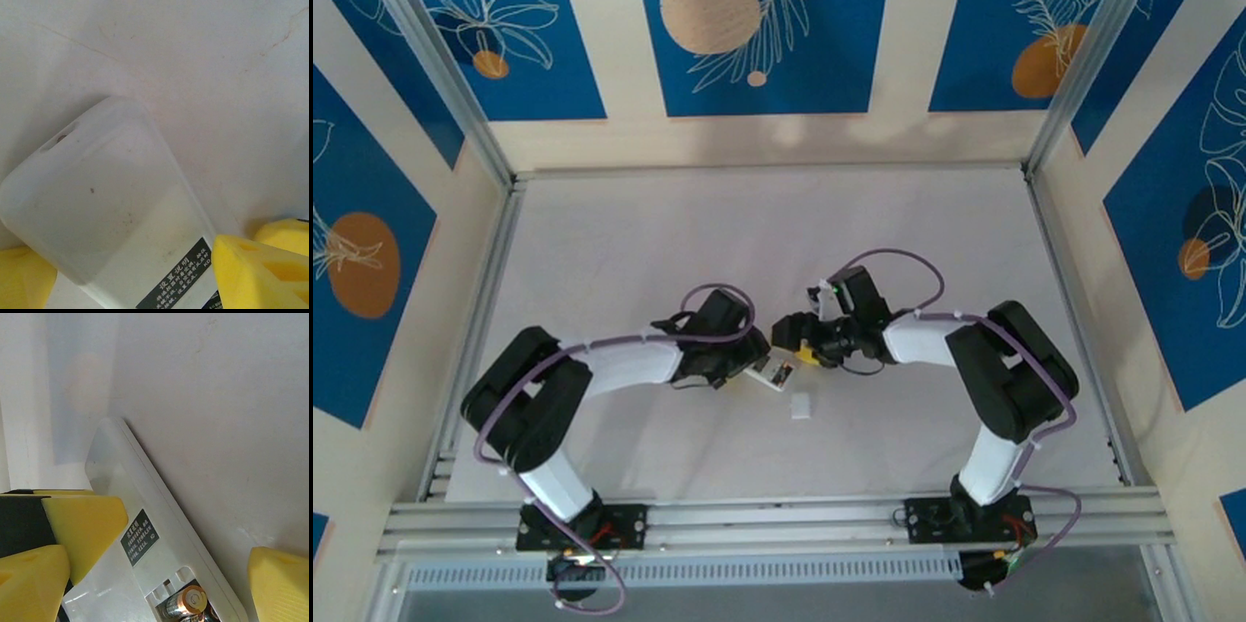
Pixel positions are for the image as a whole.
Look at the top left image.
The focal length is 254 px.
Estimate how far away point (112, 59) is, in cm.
8.4
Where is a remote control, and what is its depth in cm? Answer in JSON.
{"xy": [112, 219], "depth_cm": 7.9}
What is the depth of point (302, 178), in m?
0.165
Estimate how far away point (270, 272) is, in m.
0.065
